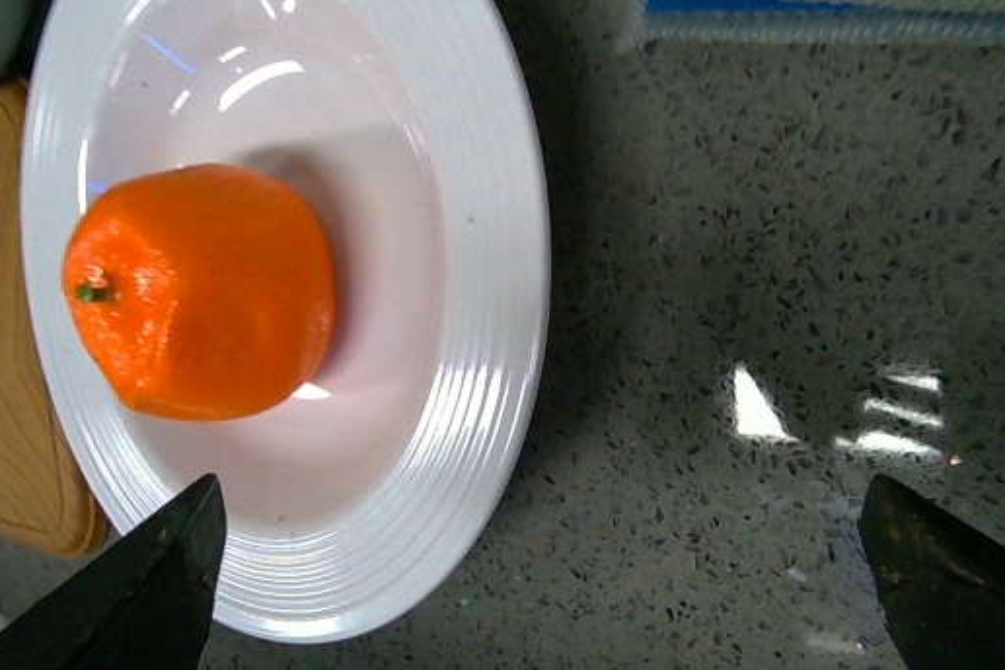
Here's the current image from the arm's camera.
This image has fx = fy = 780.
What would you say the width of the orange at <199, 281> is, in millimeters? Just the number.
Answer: 71
